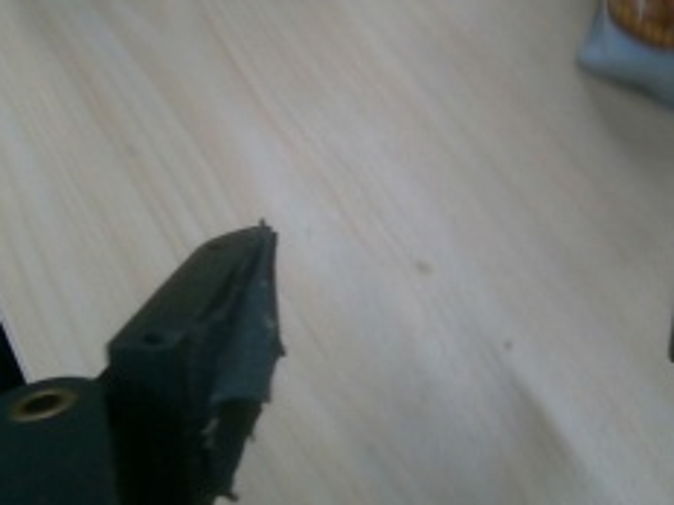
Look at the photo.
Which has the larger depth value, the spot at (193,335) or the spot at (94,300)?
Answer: The spot at (94,300) is deeper.
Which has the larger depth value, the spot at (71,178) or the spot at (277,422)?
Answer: The spot at (71,178) is deeper.
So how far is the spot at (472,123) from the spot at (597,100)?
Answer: I get 0.039m.
